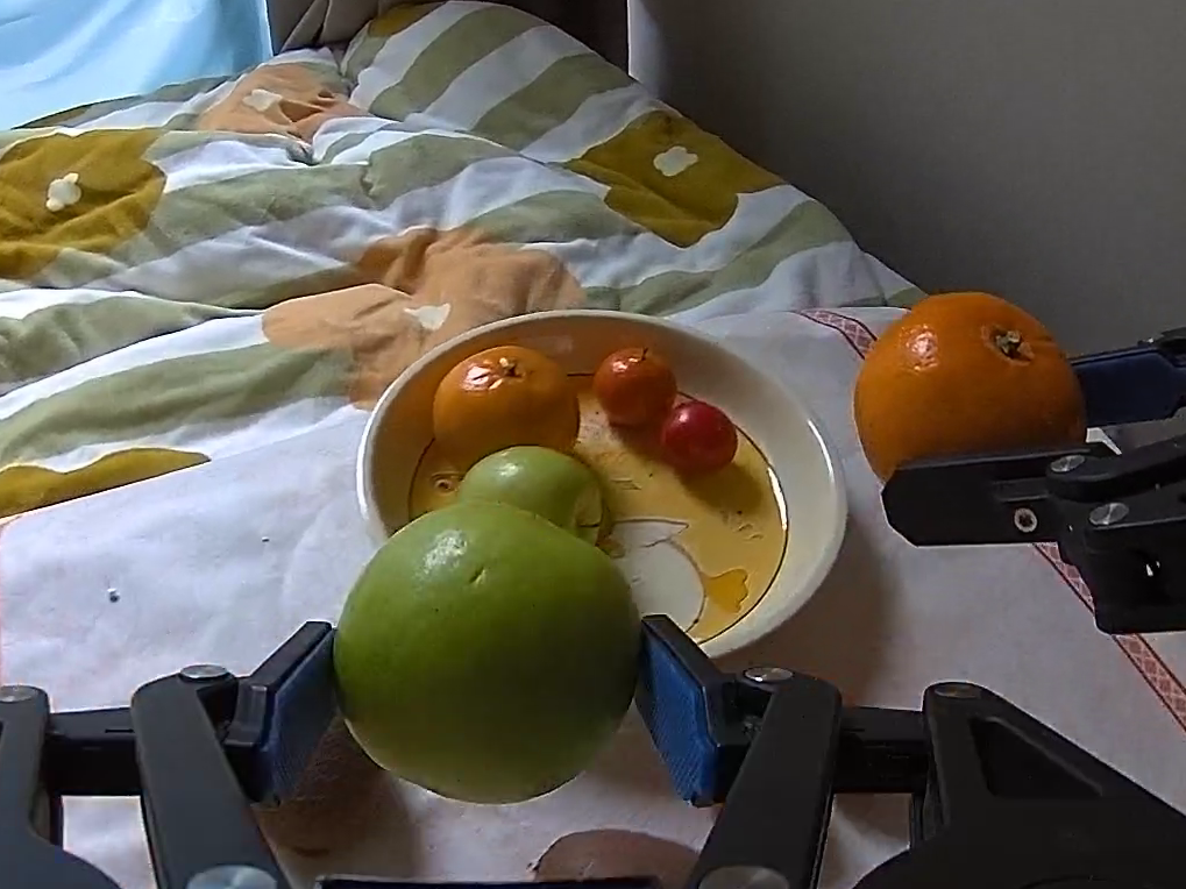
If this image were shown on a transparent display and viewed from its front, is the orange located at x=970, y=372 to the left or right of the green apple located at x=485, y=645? right
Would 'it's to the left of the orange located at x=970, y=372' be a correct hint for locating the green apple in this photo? yes
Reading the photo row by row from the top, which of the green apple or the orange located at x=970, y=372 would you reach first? the orange
